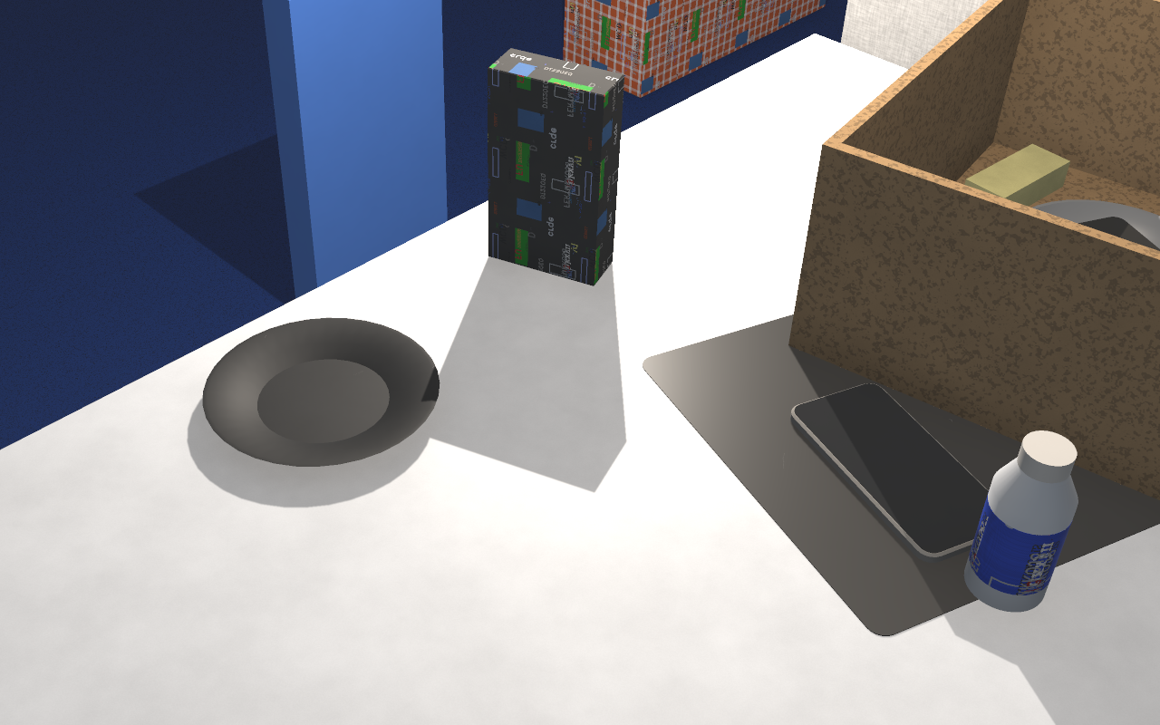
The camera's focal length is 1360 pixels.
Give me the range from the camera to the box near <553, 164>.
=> ~101.6 cm
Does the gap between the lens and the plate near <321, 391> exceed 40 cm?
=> Yep
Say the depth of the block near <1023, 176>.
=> ~117.0 cm
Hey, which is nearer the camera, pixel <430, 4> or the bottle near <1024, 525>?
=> The bottle near <1024, 525>
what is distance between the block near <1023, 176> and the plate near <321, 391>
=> ~62.9 cm
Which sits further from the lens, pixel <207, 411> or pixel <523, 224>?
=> Pixel <523, 224>
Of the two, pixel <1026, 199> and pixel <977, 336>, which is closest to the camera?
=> Pixel <977, 336>
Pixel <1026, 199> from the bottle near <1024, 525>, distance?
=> ~47.7 cm
